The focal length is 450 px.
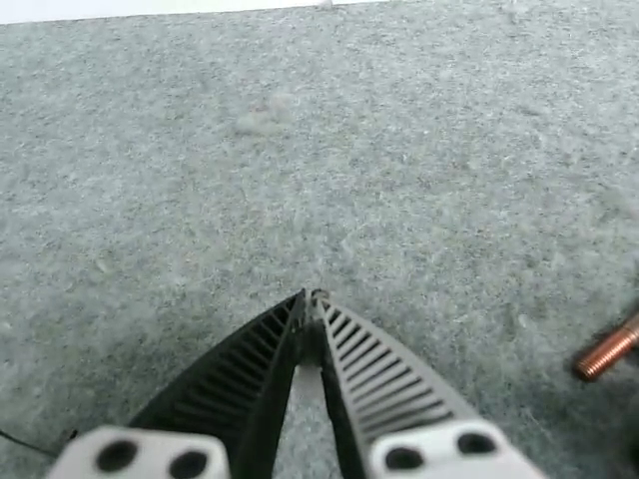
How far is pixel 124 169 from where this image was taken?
29.4cm

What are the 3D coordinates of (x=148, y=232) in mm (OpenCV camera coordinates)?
(-97, -5, 259)

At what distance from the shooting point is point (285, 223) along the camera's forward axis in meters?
0.254

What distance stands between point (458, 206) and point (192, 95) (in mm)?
212

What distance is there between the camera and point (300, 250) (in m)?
0.242

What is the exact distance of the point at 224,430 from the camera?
0.082 m

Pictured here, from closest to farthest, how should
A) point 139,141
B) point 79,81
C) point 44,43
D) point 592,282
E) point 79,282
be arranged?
point 592,282 → point 79,282 → point 139,141 → point 79,81 → point 44,43

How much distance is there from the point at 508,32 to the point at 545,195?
173mm

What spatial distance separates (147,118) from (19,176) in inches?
3.60

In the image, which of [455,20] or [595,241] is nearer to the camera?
[595,241]

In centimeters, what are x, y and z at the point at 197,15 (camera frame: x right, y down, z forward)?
(-10.9, -20.4, 41.0)

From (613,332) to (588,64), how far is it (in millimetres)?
218

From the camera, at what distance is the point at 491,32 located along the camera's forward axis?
0.356 m

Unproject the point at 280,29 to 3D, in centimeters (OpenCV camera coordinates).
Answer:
(-3.2, -18.0, 38.4)

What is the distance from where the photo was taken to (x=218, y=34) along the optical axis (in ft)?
1.270

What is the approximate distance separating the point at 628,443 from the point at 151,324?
21.2 centimetres

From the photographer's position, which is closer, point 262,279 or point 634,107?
point 262,279

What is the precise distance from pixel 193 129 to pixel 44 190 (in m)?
0.102

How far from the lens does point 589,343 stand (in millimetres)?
200

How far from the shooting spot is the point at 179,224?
0.854ft

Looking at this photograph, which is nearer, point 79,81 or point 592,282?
point 592,282

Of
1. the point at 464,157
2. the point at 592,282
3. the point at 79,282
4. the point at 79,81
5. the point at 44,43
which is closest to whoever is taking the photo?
the point at 592,282

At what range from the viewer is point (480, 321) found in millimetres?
210
